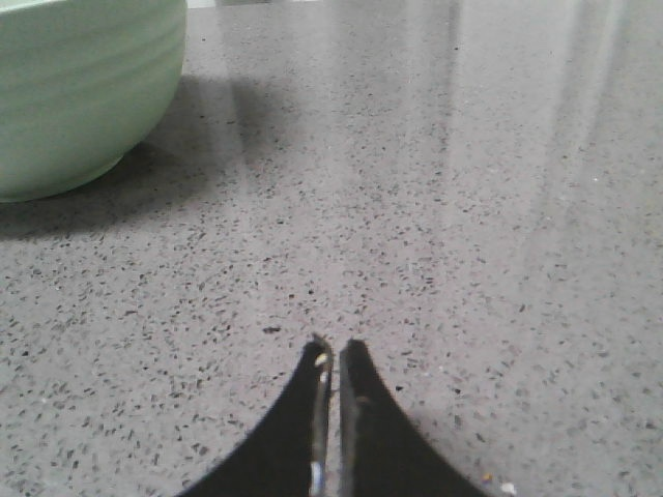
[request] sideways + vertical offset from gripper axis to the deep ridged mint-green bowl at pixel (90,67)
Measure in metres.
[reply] Left 0.094 m, then up 0.063 m
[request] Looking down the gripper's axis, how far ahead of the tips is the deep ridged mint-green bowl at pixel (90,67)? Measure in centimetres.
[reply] 11.2 cm
